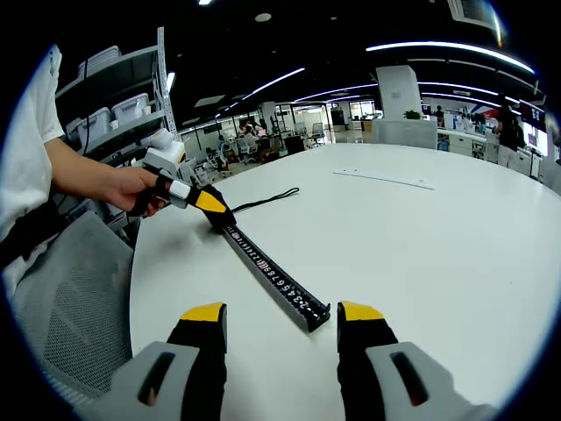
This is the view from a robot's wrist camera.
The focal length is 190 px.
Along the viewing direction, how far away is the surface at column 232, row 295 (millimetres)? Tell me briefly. 197 mm from the camera.
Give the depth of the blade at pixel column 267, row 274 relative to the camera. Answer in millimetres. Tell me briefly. Roughly 202 mm.
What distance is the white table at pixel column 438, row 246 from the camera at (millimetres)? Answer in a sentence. Its depth is about 181 mm.
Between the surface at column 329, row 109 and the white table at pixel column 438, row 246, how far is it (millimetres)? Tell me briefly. Around 6531 mm.
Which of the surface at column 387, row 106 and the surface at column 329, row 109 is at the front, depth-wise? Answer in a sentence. I'd say the surface at column 387, row 106.
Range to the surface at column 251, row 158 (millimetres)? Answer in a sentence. The depth is 5051 mm.
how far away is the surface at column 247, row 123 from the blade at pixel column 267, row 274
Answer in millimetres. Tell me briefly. 5991 mm
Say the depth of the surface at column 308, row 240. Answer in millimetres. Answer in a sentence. It's roughly 264 mm from the lens.
